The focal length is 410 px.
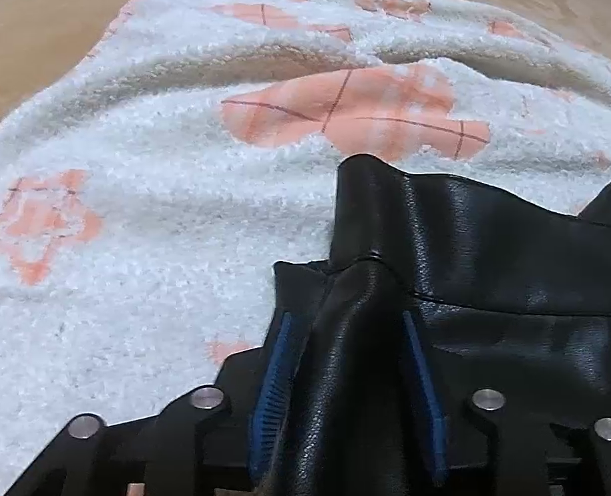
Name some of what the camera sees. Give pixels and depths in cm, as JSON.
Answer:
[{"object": "black leather garment", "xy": [597, 332], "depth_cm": 15.0}]

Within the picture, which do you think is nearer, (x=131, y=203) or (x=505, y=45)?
(x=131, y=203)

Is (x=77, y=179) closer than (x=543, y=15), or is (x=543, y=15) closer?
(x=77, y=179)

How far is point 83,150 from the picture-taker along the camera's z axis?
0.588ft

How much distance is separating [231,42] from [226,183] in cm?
9.8

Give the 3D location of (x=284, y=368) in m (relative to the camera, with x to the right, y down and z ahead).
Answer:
(-0.005, 0.028, 0.093)

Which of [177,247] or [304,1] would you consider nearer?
[177,247]

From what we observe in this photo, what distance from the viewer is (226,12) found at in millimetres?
271

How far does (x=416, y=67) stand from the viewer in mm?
237

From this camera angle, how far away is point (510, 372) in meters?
0.134

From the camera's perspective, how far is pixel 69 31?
262mm

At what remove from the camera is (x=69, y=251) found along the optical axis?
0.151 meters

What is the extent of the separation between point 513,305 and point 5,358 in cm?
20.3

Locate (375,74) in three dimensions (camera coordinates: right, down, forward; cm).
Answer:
(4.0, -10.2, 22.6)

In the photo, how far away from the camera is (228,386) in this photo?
85 millimetres

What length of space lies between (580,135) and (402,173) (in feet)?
0.620

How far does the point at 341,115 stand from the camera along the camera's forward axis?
0.696 ft

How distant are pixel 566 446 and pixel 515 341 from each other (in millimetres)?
92
